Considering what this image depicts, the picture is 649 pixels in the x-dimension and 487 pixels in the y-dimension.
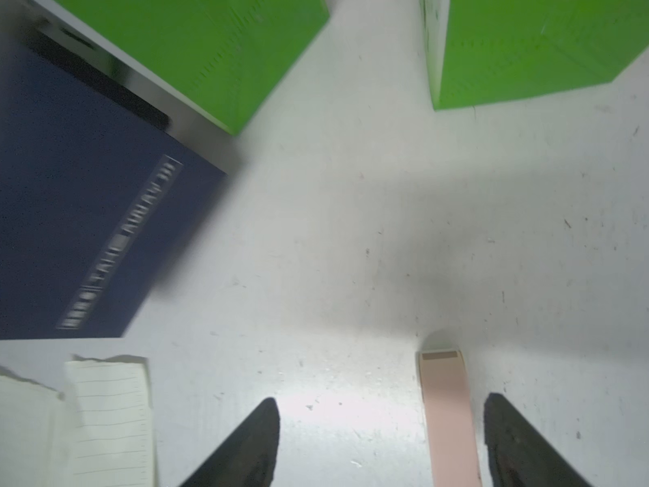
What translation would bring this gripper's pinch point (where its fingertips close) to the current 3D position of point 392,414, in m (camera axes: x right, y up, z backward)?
(0.022, -0.041, -0.063)

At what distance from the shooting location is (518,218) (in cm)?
14.0

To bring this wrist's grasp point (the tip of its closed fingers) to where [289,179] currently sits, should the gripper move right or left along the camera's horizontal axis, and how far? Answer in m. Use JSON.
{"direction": "left", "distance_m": 0.040}

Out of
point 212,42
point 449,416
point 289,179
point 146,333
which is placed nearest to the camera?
point 449,416

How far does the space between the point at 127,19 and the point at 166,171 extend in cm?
6.0

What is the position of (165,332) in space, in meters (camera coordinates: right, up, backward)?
(-0.111, -0.060, -0.210)

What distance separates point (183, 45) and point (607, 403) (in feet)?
0.895

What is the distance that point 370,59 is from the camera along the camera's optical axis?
0.580 feet

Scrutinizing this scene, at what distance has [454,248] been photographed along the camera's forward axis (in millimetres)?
150

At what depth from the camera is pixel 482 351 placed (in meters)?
0.141

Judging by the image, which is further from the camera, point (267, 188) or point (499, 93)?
point (267, 188)

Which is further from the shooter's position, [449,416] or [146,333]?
[146,333]

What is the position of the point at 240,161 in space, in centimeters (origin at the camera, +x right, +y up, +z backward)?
(-5.6, 5.2, -20.0)

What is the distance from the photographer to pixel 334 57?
0.185m

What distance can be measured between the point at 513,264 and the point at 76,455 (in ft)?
1.086

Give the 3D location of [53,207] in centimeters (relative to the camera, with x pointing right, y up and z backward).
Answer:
(-11.5, 1.4, -13.7)

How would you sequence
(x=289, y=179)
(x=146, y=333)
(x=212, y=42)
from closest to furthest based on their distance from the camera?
(x=212, y=42) < (x=289, y=179) < (x=146, y=333)

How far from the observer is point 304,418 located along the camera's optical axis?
0.563 feet

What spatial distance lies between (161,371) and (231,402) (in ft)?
0.191

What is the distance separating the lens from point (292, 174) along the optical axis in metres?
0.187

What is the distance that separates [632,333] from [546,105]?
0.124m

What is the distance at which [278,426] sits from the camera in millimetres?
94

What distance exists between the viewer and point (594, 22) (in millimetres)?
95

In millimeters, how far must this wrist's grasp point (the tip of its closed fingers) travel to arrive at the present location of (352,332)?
75

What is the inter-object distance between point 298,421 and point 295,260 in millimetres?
95

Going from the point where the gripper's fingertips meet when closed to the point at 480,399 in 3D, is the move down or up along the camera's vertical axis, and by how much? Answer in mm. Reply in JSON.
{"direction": "down", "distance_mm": 28}

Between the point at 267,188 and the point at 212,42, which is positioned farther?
the point at 267,188
